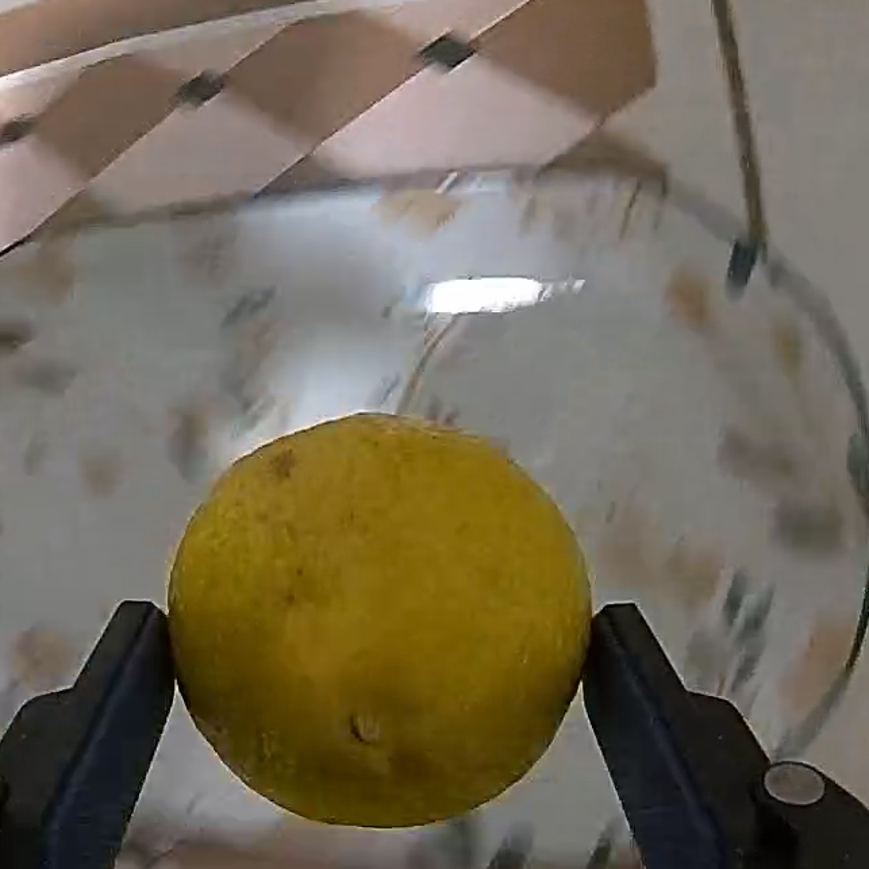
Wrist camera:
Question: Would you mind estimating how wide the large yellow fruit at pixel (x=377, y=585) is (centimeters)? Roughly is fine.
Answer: roughly 5 centimeters

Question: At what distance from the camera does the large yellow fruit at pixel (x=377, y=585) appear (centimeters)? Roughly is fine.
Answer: It's roughly 9 centimeters from the lens.

